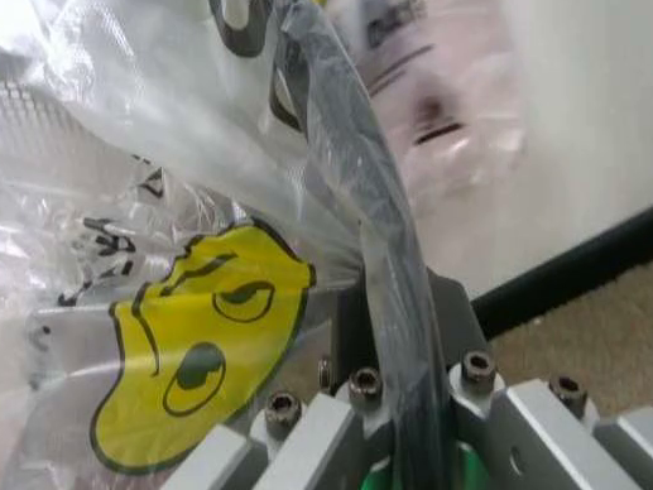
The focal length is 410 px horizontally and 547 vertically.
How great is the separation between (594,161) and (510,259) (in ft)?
0.348

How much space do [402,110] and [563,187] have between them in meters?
0.188

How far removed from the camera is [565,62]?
349 millimetres

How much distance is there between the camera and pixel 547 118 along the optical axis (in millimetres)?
370

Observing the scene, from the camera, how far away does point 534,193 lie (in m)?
0.402

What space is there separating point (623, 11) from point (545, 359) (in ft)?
0.841

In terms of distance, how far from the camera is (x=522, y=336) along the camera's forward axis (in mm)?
456

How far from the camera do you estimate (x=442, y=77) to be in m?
0.310

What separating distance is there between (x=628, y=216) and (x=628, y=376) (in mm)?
122

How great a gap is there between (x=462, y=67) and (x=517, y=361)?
270 millimetres

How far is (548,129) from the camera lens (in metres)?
0.374

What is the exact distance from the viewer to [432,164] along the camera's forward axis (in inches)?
13.65

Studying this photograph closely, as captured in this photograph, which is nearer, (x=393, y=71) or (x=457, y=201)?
(x=393, y=71)

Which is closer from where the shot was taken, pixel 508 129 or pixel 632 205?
pixel 508 129

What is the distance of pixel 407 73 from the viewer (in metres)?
0.323

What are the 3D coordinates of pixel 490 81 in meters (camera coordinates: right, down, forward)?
(0.116, -0.087, 0.288)

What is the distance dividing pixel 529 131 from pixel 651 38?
106 millimetres

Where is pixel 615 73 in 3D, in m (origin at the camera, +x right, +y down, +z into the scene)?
(0.252, -0.112, 0.349)

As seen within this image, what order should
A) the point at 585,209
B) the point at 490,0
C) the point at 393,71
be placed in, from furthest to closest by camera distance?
the point at 585,209 > the point at 393,71 > the point at 490,0

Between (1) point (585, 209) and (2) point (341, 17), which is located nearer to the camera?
(2) point (341, 17)

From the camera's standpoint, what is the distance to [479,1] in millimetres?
266

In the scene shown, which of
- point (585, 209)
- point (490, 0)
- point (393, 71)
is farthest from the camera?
point (585, 209)

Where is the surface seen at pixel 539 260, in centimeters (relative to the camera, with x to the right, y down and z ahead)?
(23.1, 1.3, 43.3)
